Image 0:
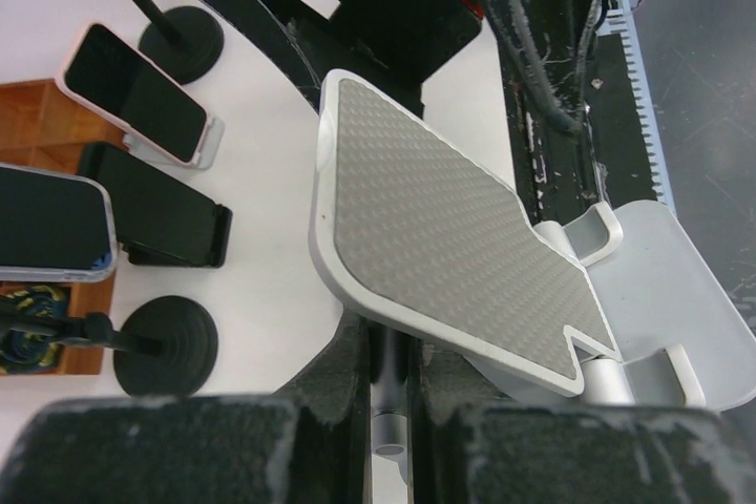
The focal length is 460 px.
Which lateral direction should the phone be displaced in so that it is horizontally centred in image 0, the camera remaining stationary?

right

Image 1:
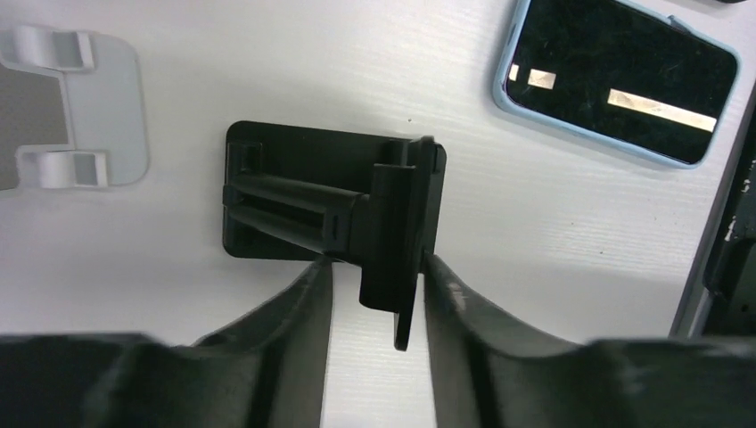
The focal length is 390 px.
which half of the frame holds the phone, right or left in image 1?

right

